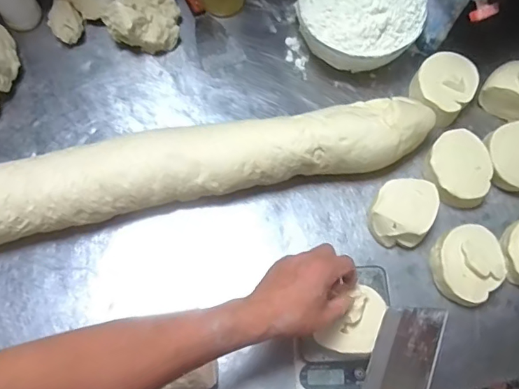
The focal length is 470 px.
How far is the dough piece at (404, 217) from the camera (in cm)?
66.9
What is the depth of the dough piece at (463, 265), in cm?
65.1
